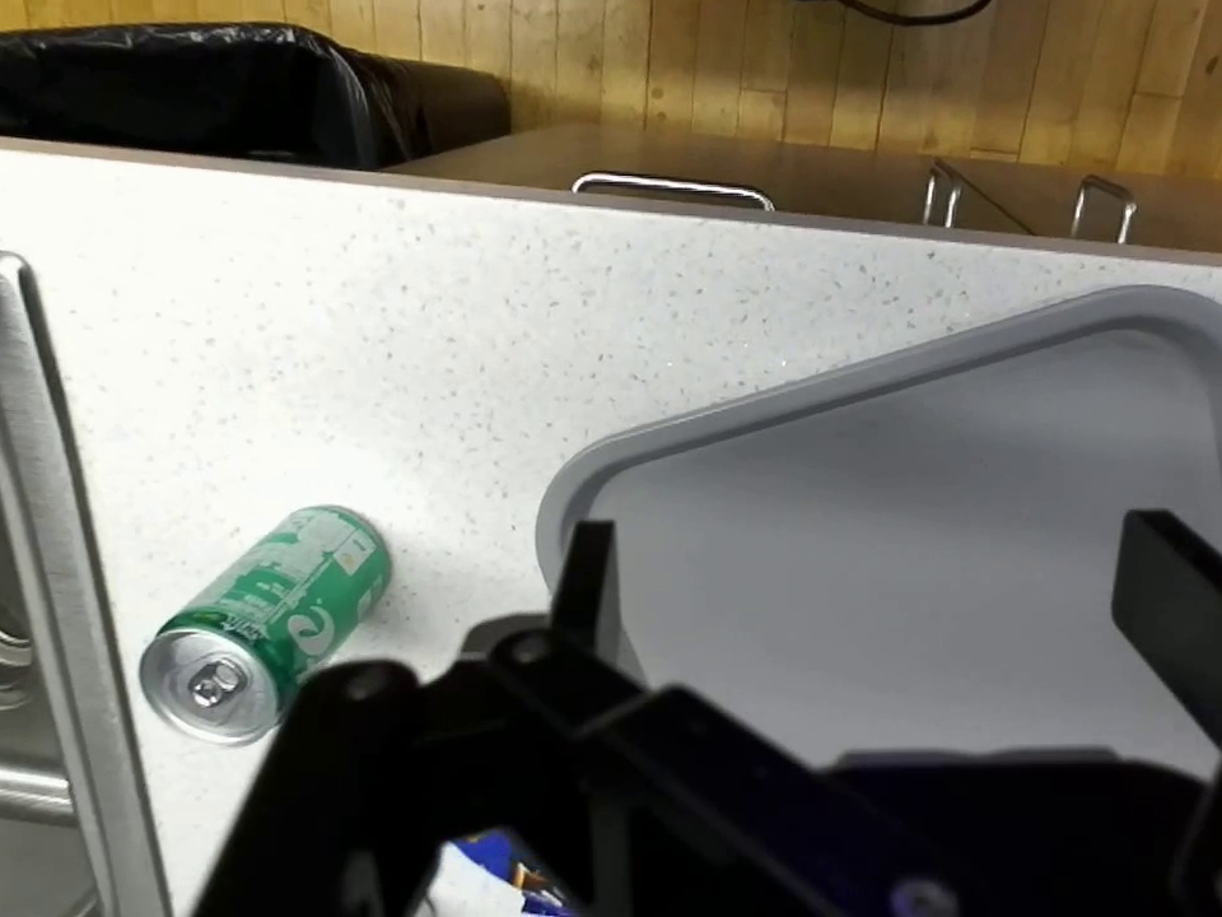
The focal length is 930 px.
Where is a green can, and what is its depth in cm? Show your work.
Location: (229, 657)
Endpoints: (175, 726), (355, 513)
Size in pixels = sqrt((355 - 175)^2 + (726 - 513)^2) = 279 px
Real size ≈ 11.1 cm
Distance from the camera = focal length * real size / size in pixels = 930 * 11.1 / 279 = 37.0 cm
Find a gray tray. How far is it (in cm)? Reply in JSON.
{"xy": [868, 513], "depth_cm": 40.2}
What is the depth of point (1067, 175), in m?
1.135
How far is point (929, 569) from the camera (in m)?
0.409
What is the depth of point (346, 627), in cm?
39.5
